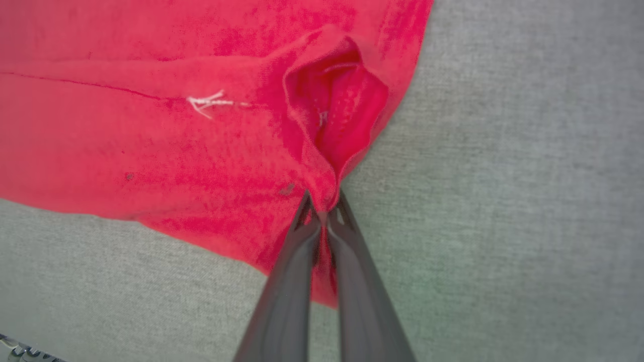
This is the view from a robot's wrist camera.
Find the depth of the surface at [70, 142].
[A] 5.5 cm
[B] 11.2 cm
[B] 11.2 cm
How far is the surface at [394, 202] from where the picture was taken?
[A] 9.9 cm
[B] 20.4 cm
[A] 9.9 cm
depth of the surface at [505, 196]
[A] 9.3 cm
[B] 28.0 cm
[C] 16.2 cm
[A] 9.3 cm
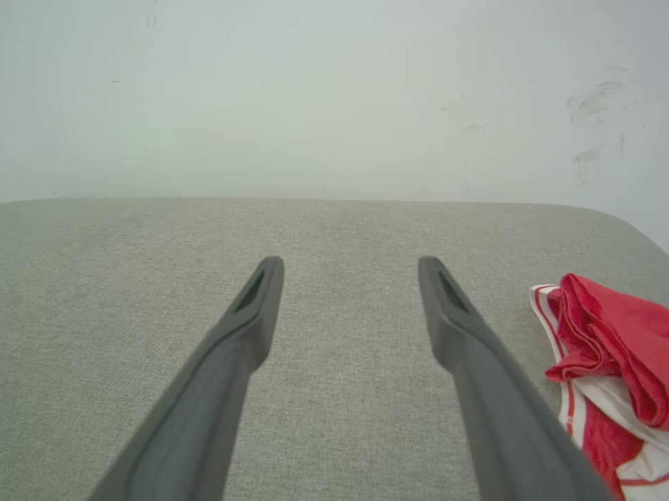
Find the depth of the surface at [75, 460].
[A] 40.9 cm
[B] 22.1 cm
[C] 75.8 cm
[B] 22.1 cm
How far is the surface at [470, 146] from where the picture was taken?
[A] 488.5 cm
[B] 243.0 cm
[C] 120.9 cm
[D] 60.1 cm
[D] 60.1 cm
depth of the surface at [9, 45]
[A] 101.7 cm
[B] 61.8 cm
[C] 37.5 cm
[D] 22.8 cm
[B] 61.8 cm
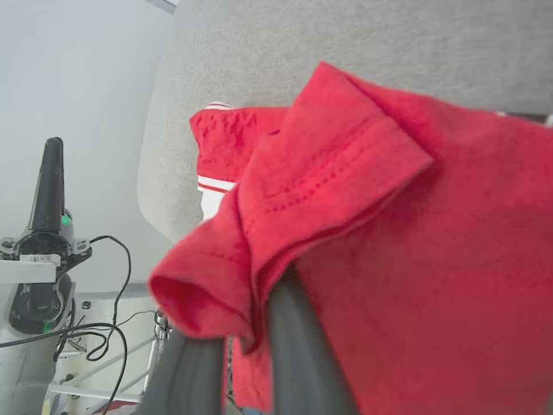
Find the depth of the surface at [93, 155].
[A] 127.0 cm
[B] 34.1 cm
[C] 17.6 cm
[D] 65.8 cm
[D] 65.8 cm
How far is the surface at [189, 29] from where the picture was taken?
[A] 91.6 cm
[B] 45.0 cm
[B] 45.0 cm
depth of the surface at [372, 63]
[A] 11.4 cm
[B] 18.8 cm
[B] 18.8 cm
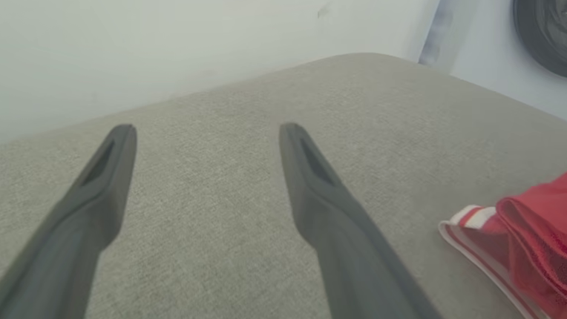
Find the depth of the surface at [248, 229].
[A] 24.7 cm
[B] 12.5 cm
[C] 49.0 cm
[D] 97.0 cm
[A] 24.7 cm
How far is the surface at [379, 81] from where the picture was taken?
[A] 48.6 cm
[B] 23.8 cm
[A] 48.6 cm
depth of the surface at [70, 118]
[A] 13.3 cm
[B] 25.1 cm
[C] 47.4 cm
[C] 47.4 cm
